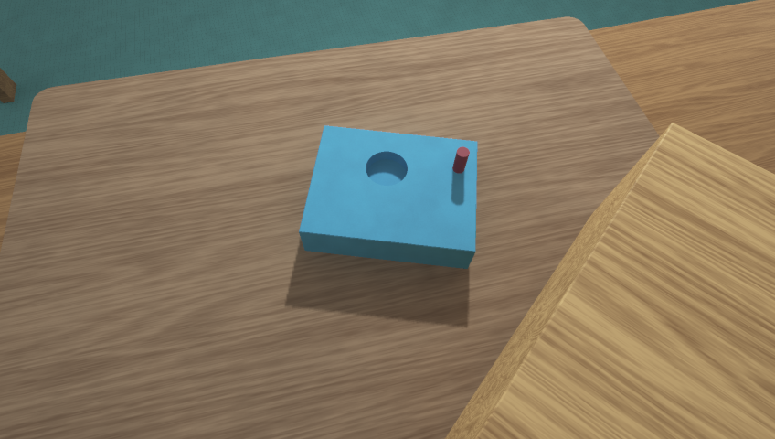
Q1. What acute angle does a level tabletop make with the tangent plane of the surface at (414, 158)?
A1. Approximately 0°

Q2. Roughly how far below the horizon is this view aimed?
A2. Approximately 61°

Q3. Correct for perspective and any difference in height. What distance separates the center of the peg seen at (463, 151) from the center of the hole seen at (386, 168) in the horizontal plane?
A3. Approximately 5.6 cm

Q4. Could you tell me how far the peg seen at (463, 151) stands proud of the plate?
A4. Approximately 2.1 cm

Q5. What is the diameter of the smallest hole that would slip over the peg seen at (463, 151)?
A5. Approximately 0.9 cm

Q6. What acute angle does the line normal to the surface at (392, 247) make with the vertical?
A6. Approximately 89°

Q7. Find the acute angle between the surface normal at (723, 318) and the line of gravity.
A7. Approximately 0°

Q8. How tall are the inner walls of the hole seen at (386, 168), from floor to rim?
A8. Approximately 1.0 cm

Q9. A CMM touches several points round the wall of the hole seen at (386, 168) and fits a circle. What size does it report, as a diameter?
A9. Approximately 3.3 cm

